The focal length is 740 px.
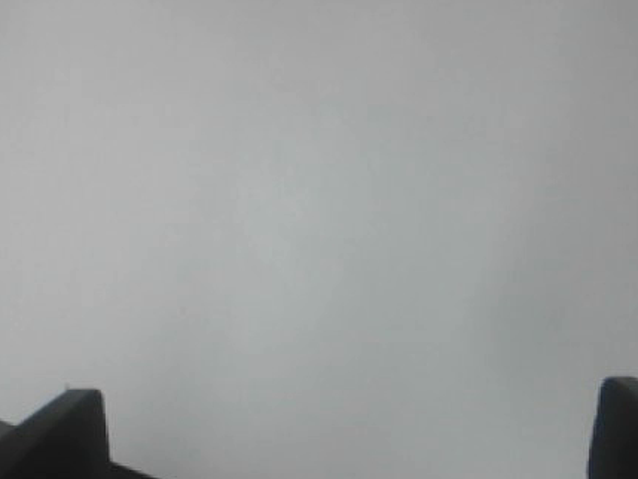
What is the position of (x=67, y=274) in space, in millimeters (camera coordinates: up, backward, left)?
(-18, -395, 131)

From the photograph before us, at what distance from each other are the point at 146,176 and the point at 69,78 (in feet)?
0.208

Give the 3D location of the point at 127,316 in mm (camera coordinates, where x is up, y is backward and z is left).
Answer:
(-40, -392, 100)

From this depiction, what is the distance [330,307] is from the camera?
372 mm

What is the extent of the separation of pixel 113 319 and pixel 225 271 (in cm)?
6.6

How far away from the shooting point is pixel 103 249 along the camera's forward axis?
39.0 centimetres

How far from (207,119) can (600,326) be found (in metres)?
0.216

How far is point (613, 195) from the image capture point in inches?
13.54

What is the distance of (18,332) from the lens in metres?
0.403

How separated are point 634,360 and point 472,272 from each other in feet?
0.281

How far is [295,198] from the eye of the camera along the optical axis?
1.216 feet

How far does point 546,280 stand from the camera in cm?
35.2

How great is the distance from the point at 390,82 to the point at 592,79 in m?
0.093

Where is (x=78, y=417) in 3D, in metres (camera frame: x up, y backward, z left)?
(-0.025, -0.108, 0.034)

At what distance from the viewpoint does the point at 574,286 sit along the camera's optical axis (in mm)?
350

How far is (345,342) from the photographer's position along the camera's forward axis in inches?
14.65

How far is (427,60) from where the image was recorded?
13.92 inches
